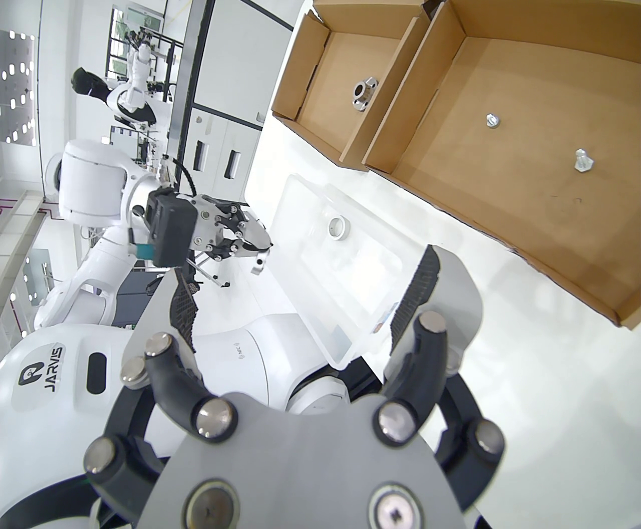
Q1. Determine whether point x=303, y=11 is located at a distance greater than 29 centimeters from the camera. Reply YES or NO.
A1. YES

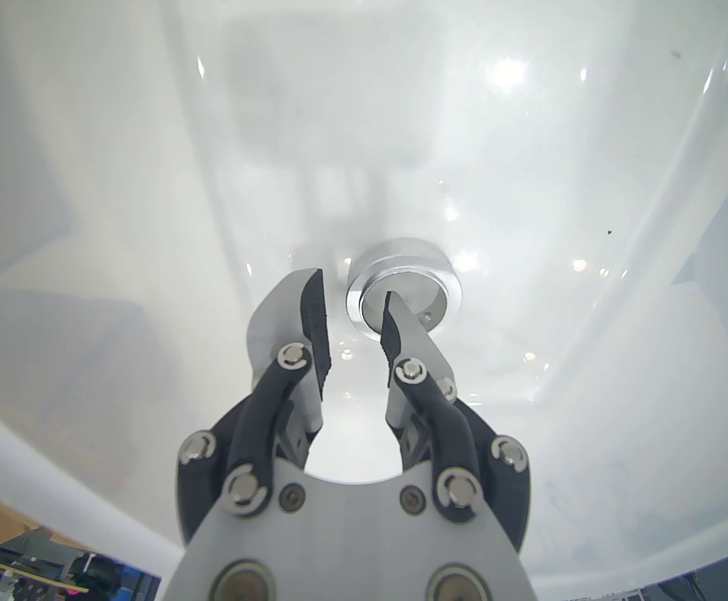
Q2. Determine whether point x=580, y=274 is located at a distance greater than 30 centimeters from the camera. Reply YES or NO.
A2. NO

